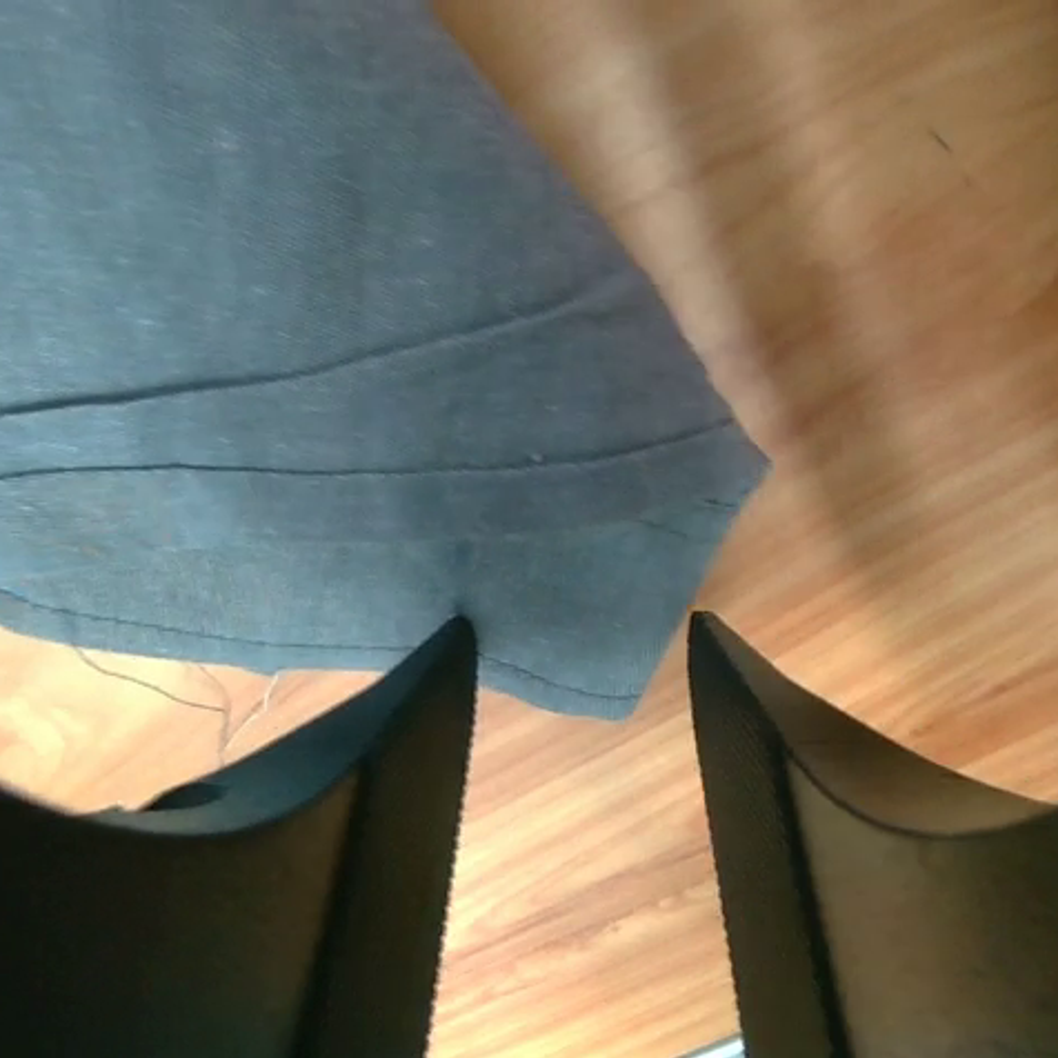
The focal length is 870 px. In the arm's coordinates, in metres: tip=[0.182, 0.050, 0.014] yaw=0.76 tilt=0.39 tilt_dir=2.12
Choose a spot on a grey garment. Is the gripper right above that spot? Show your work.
Grey garment: pixel (278, 376)
Going straight down, the gripper lands at: (580, 639)
Error right in the image ≈ -0.044 m
Error up in the image ≈ 0.049 m
Image right, in the arm's axes = (cos(yaw), sin(yaw)) = (cos(0.76), sin(0.76)) = (0.725, 0.689)
Image up, in the arm's axes = (-sin(yaw), cos(yaw)) = (-0.689, 0.725)
Move = error right * image right + error up * image up = -0.044 * (0.725, 0.689) + 0.049 * (-0.689, 0.725) = (-0.066, 0.005) m
Target = tip + move = (0.182, 0.050) + (-0.066, 0.005) = (0.116, 0.055) m
Length of the move = sqrt((-0.066)^2 + 0.005^2) = 0.066 m
Lined up (within 0.02 m)? 0.066 >= 0.02, so no
